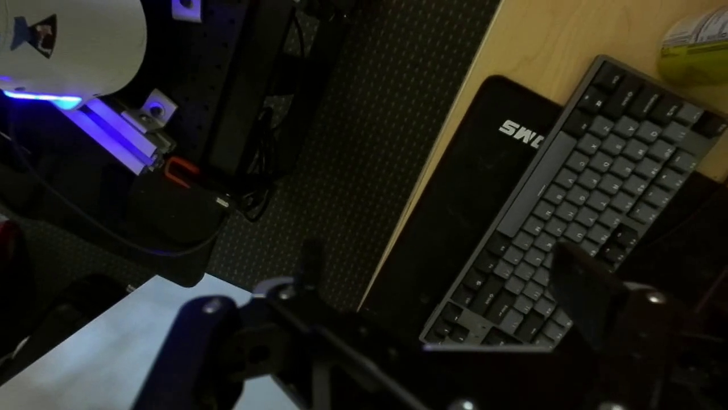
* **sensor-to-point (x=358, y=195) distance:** 128.5 centimetres.
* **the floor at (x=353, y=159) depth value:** 125.7 centimetres.
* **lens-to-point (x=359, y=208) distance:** 129.5 centimetres.
